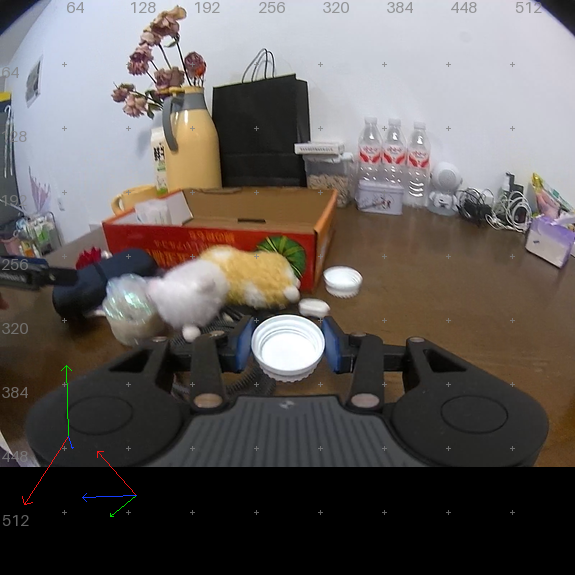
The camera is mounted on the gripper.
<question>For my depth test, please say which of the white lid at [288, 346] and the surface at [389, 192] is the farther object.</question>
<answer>the surface at [389, 192]</answer>
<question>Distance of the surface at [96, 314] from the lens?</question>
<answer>24.1cm</answer>
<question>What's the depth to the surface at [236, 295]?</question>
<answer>22.7cm</answer>
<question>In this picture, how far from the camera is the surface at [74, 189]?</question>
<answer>111.1cm</answer>
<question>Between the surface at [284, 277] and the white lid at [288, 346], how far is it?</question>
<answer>11.4cm</answer>
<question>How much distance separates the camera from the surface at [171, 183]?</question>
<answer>57.9cm</answer>
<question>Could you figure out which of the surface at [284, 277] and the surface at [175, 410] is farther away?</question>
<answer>the surface at [284, 277]</answer>
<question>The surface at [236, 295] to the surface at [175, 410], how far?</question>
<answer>17.9cm</answer>
